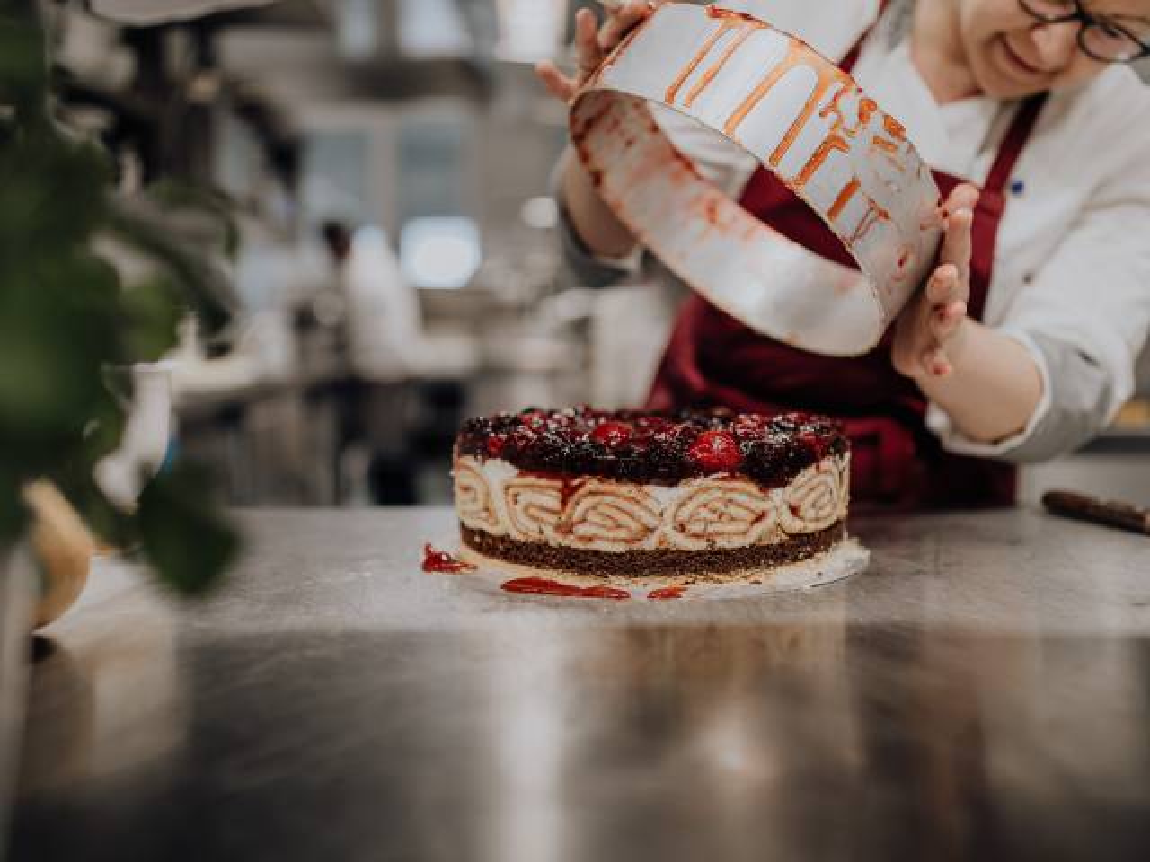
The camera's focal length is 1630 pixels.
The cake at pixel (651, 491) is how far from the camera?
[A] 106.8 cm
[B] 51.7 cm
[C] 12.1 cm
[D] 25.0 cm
A
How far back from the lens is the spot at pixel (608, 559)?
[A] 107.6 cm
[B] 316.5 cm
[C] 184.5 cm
A
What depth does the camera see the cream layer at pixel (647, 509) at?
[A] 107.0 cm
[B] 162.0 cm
A
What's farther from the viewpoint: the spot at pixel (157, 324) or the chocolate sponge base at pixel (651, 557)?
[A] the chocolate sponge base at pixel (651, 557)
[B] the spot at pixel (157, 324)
A
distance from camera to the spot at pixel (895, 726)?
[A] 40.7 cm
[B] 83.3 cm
B
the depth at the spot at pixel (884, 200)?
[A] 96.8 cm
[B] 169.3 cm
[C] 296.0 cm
A
